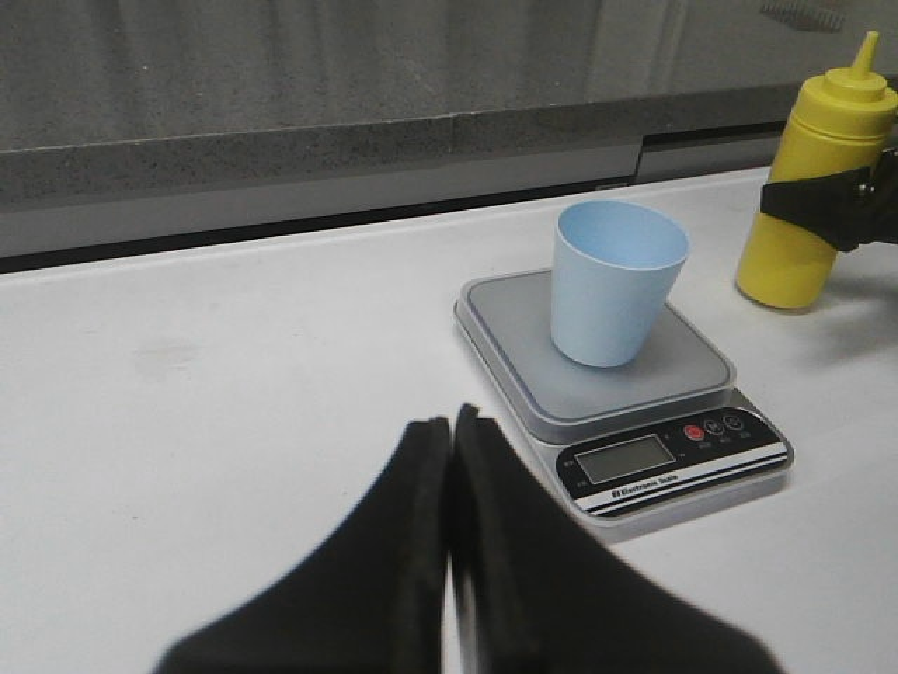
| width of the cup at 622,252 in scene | 6.8 cm |
